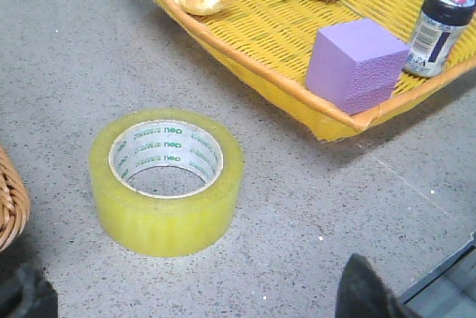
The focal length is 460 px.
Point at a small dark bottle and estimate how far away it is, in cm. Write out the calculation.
Location: (439, 36)
Opposite edges: (415, 27), (456, 41)
Size in pixels = sqrt((456 - 415)^2 + (41 - 27)^2) = 43 px
Real size: about 4.1 cm
Depth = focal length * real size / size in pixels = 460 * 4.1 / 43 = 43.9 cm
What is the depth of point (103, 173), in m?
0.314
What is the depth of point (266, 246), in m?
0.344
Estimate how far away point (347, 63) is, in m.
0.395
